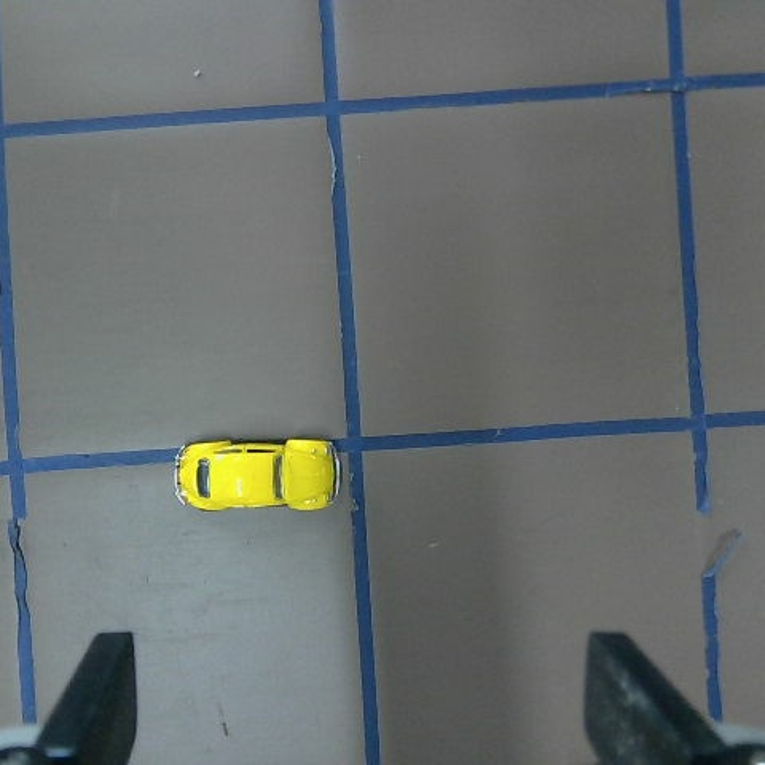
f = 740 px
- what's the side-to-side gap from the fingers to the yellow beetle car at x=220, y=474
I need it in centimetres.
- left by 6.3 cm
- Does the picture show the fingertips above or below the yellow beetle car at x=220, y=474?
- below
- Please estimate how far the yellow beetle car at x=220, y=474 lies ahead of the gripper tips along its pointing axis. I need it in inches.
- 12.5 in
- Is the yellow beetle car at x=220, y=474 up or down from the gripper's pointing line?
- down
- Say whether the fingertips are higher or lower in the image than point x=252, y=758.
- higher
